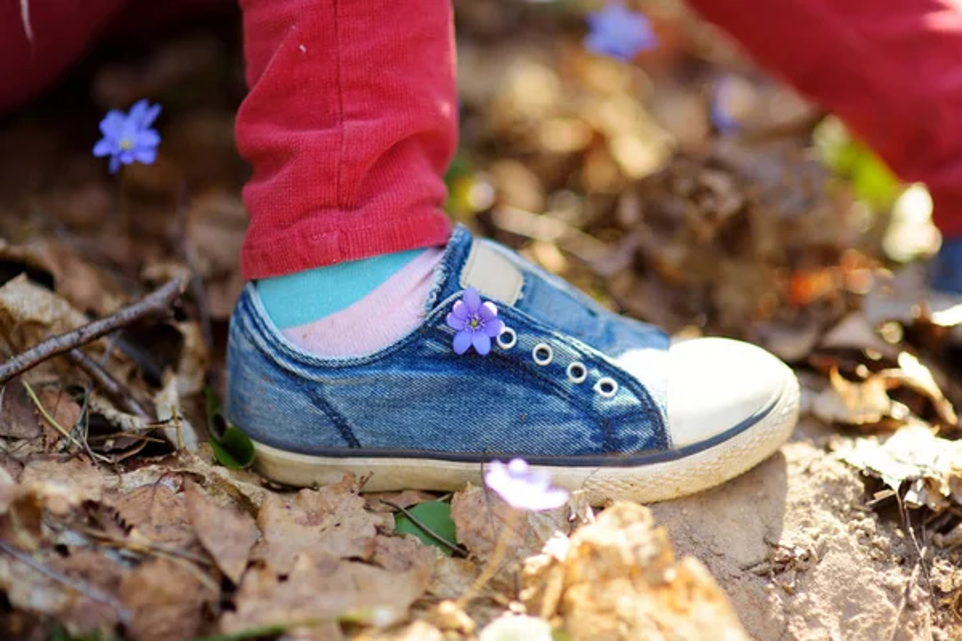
Query: Report the depth value at the denim sneaker located at (510, 395). A rough figure will do.
Result: 0.45 meters
Query: Can I get the width of the denim sneaker located at (510, 395)? A rough figure will do.
Result: 0.07 meters
Query: What's the distance to the dry brown leaf located at (327, 593) from the camera position? A rough figure will do.
Result: 0.39 meters
Query: i need the depth for the white rubber toe cap located at (720, 387)
A rough figure will do.
Result: 0.46 meters
